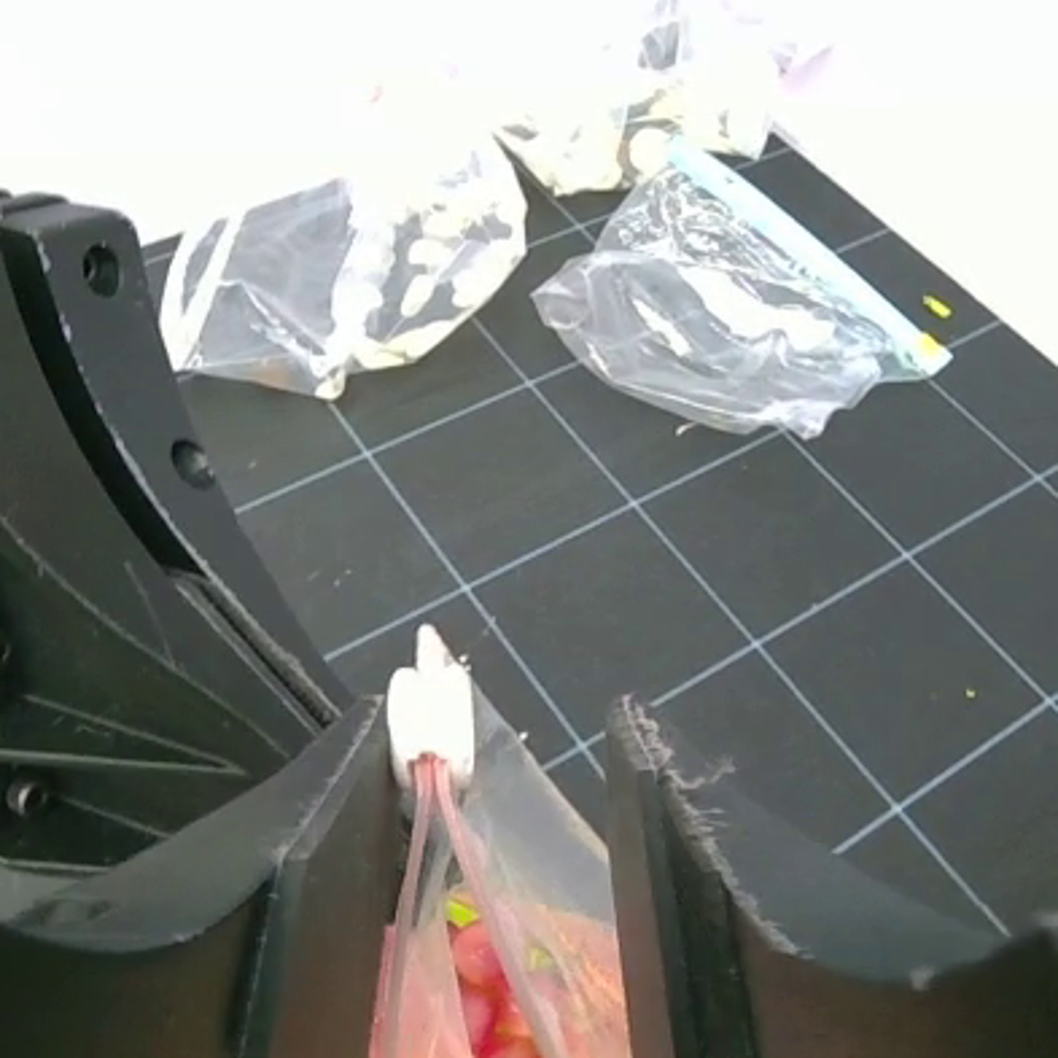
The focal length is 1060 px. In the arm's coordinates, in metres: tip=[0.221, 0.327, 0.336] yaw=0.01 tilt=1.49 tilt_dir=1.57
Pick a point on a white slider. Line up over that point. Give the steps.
White slider: pixel (434, 720)
Where the gripper would land: (498, 729)
Gap right in the picture ≈ -0.009 m
Gap up in the picture ≈ -0.003 m
Picture right, in the arm's axes = (cos(yaw), sin(yaw)) = (cos(0.01), sin(0.01)) = (1.000, 0.010)
Picture up, in the arm's axes = (-sin(yaw), cos(yaw)) = (-0.010, 1.000)
Move = gap right × picture right + gap up × picture up = -0.009 × (1.000, 0.010) + (-0.003) × (-0.010, 1.000) = (-0.009, -0.003) m
Target = tip + move = (0.221, 0.327) + (-0.009, -0.003) = (0.212, 0.324) m
Distance to move = √((-0.009)² + (-0.003)²) = 0.009 m
Lined up already (within 0.02 m)? 0.009 < 0.02, so yes
